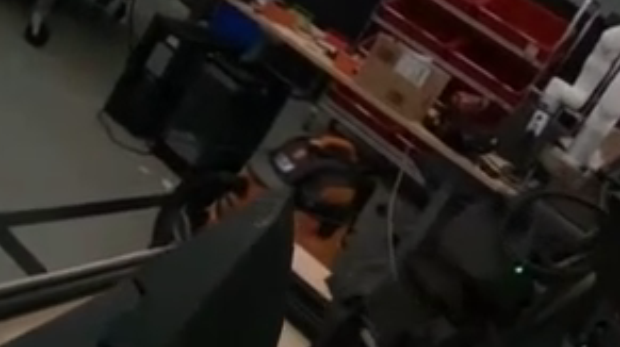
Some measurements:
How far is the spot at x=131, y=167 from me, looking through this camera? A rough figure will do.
approximately 2.9 m

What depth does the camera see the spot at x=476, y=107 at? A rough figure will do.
approximately 3.0 m

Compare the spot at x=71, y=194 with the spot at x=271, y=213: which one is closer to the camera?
the spot at x=271, y=213

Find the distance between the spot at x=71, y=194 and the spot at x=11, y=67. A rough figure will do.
approximately 0.9 m

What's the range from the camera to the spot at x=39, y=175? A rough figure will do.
approximately 2.5 m

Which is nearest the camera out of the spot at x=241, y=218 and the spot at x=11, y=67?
the spot at x=241, y=218

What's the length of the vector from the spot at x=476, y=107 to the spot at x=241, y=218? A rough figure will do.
approximately 3.0 m

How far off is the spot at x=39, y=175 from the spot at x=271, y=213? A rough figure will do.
approximately 2.6 m

